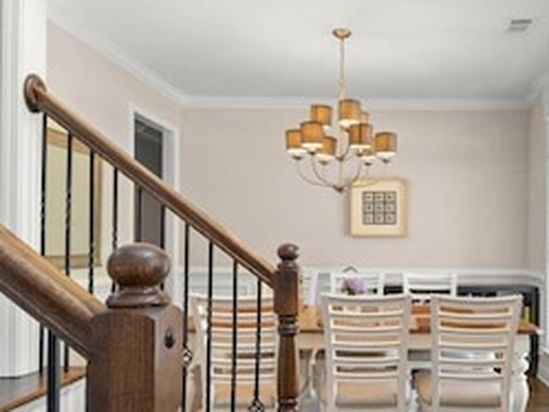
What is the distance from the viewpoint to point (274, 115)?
6.66 metres

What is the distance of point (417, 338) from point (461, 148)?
3456 millimetres

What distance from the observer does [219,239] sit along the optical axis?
223 centimetres

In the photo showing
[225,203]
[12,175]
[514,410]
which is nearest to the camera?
[12,175]

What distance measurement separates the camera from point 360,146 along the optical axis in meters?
4.35

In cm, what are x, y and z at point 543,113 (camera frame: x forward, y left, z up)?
(558, -246, 85)

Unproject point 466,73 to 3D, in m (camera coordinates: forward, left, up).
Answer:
(5.42, -1.67, 1.14)

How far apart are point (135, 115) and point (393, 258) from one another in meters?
2.74

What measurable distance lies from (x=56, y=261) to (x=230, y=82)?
2.53m

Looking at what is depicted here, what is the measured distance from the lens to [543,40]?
4.49m

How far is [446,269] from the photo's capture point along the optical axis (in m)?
6.28

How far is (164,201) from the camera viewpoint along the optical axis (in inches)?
93.1

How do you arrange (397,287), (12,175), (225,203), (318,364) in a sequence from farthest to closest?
(225,203) → (397,287) → (318,364) → (12,175)

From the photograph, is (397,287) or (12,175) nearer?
(12,175)

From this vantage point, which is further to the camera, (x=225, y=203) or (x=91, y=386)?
(x=225, y=203)

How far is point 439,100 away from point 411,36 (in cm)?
183

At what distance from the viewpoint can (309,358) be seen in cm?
373

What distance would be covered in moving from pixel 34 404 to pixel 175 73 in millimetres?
4259

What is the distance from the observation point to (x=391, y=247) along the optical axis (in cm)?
638

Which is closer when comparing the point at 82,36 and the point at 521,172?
the point at 82,36

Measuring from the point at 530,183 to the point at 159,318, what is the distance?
5.93 metres

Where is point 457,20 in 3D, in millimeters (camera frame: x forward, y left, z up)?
(4239, -1242, 1239)

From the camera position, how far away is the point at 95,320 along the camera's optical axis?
2.78ft
